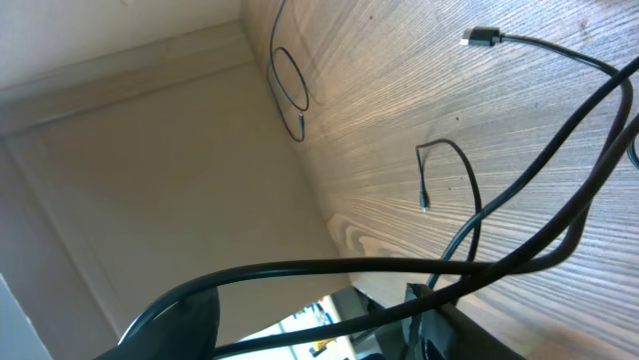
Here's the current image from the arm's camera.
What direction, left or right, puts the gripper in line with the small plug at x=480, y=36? right
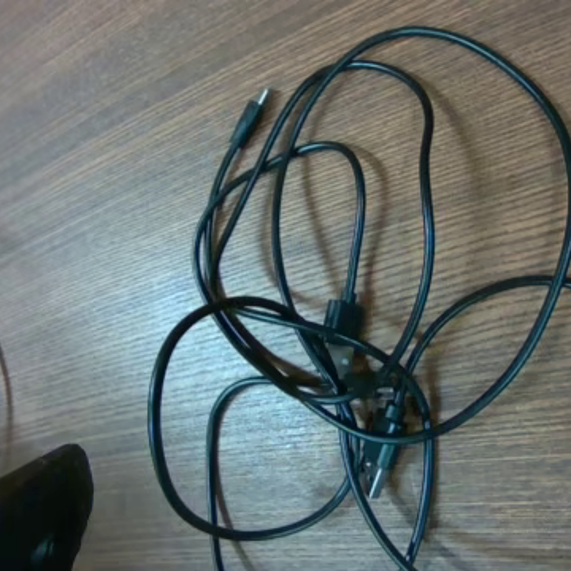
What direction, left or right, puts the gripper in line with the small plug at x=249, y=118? left
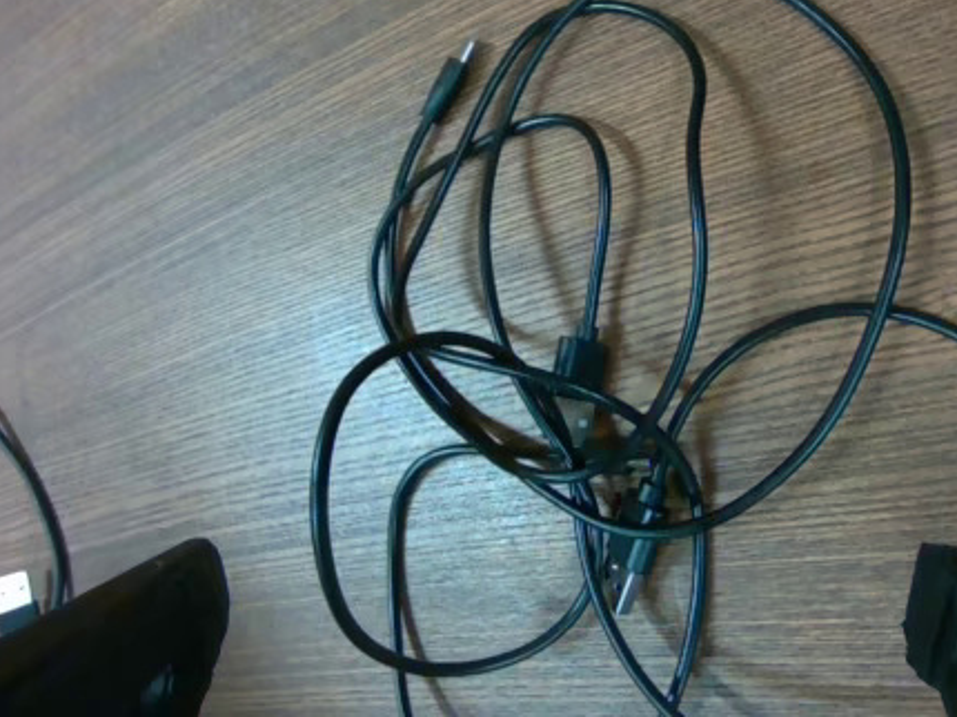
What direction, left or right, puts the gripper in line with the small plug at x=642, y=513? right
